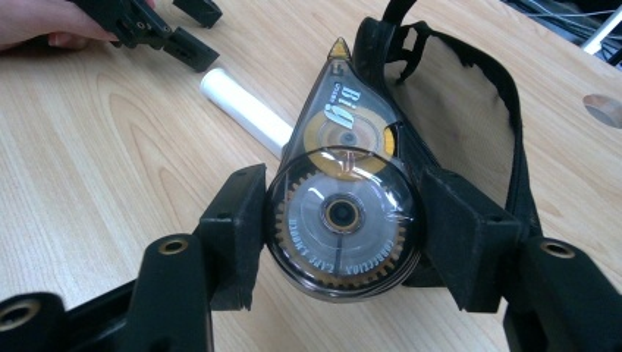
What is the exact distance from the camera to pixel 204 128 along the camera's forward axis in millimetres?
251

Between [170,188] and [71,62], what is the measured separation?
0.528 feet

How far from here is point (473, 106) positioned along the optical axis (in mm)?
304

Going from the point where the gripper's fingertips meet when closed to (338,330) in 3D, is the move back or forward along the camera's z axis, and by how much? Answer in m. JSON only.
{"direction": "forward", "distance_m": 0.071}

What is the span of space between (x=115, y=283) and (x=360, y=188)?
0.554 feet

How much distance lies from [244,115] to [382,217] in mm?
176

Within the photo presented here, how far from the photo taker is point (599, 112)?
0.322m

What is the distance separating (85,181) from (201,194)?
7.8 centimetres

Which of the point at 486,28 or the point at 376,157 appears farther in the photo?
the point at 486,28

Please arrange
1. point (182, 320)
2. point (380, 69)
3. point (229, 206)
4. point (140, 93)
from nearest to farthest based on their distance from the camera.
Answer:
1. point (182, 320)
2. point (229, 206)
3. point (380, 69)
4. point (140, 93)

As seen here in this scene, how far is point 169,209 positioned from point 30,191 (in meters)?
0.090

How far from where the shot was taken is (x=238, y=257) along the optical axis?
7.2cm

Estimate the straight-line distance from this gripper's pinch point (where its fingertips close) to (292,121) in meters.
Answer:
0.164

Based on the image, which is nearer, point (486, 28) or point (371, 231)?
point (371, 231)

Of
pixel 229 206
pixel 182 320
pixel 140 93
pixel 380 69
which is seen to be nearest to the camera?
pixel 182 320

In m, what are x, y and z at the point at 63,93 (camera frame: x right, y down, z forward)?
(-0.197, -0.066, 0.253)

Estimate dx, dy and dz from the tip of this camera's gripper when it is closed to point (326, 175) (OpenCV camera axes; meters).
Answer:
(-0.004, -0.007, -0.024)

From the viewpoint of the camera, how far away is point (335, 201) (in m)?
0.088

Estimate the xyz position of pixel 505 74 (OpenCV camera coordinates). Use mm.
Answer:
(123, -64, 199)

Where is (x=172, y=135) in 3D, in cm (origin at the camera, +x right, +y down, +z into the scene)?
(-10.5, -3.0, 24.3)

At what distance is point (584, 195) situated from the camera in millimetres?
260

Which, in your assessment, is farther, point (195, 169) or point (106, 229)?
point (195, 169)

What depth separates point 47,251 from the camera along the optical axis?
0.616ft

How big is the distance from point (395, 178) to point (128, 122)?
0.754 feet

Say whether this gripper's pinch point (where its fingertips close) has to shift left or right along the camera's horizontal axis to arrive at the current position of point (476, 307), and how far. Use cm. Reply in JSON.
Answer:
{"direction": "right", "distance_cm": 3.0}

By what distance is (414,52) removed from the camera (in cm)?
28.0

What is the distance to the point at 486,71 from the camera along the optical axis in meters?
0.214
